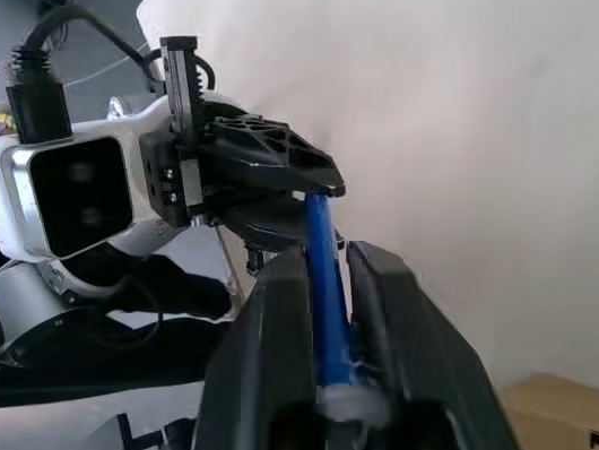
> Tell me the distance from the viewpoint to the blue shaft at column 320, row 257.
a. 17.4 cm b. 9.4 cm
b
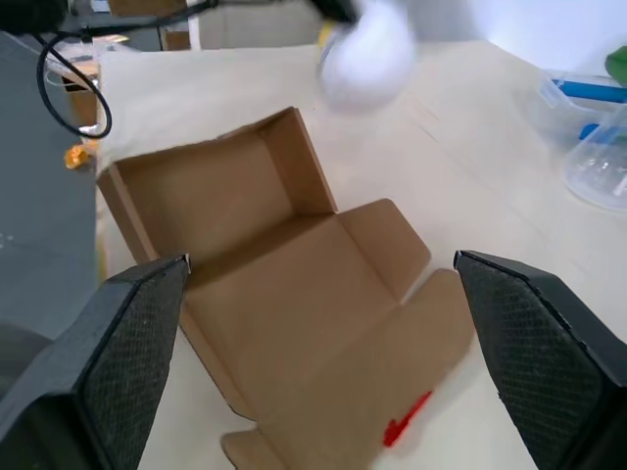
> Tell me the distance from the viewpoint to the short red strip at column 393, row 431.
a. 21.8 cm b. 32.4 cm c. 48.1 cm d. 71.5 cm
a
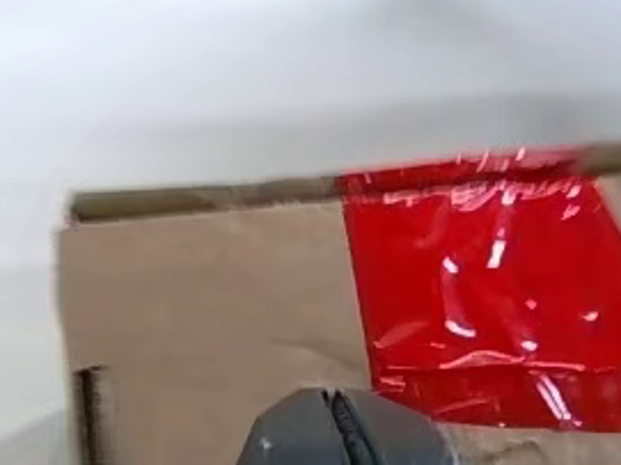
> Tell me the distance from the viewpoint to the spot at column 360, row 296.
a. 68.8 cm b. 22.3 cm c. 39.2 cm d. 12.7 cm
d
